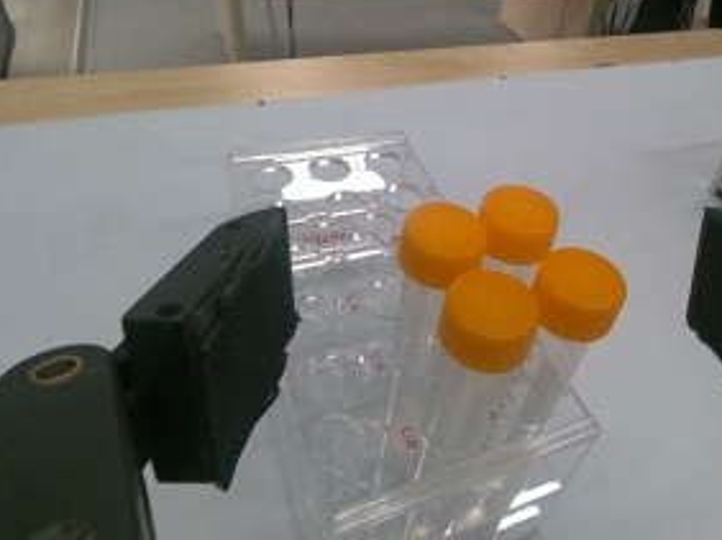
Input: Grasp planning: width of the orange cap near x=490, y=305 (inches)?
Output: 0.8 in.
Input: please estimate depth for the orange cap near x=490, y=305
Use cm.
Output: 11.7 cm.
